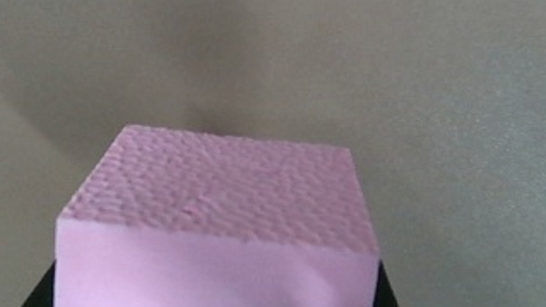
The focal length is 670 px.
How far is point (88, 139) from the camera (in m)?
0.24
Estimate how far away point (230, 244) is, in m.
0.12
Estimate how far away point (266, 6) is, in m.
0.23
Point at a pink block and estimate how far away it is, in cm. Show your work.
Position in the image: (216, 258)
Edge pixels: (57, 295), (370, 299)
Apparent size = √((370 − 57)² + (299 − 295)²) = 313 px
Real size ≈ 5.9 cm
Distance = focal length × real size ÷ apparent size = 670 × 5.9 ÷ 313 = 12.6 cm
